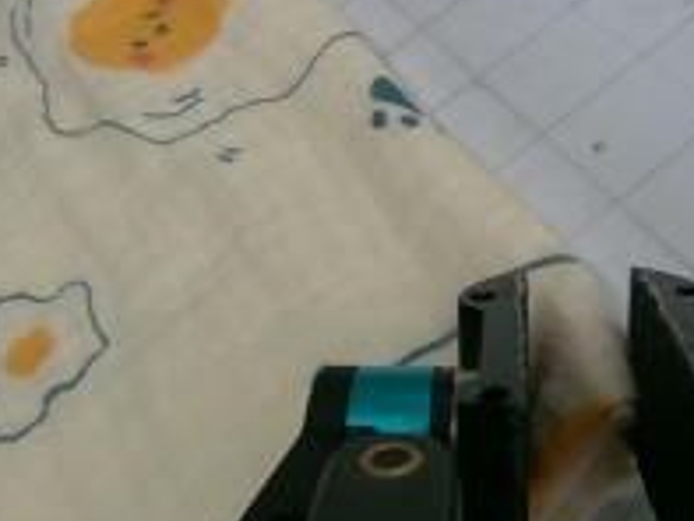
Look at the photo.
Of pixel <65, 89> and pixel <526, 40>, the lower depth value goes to pixel <526, 40>.
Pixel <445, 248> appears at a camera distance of 11.4 centimeters.
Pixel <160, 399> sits 13.3 centimeters from the camera.
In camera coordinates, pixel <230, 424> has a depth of 10.8 centimeters.
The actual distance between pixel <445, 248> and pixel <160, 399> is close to 5.5 centimeters.
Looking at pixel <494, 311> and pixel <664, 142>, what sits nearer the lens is pixel <494, 311>.
